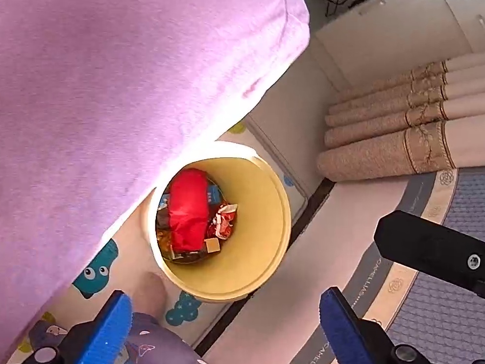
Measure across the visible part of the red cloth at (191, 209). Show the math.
Real span ≈ 9.3 cm
Edges: (168, 211), (208, 209)
Span in pixels = √((208 - 168)² + (211 - 209)²) = 40 px
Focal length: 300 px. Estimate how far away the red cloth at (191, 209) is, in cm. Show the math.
Distance from the camera = focal length × real span / span in pixels = 300 × 9.3 / 40 = 69.8 cm
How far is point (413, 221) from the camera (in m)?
0.095
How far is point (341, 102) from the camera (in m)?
0.881
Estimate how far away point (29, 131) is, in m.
0.183
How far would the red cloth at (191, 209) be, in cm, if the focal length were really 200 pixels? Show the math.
Distance from the camera = focal length × real span / span in pixels = 200 × 9.3 / 40 = 46.5 cm
